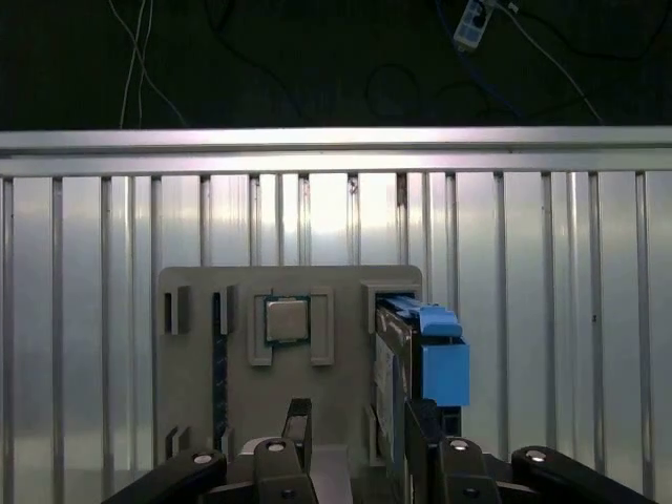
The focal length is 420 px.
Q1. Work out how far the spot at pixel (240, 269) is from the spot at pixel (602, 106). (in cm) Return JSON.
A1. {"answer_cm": 129.5}

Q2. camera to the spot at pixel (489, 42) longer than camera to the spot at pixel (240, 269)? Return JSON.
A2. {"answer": true}

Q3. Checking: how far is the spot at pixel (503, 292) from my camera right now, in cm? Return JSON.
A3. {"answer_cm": 34.2}

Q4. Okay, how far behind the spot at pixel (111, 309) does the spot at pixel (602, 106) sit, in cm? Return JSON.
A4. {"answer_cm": 86.1}

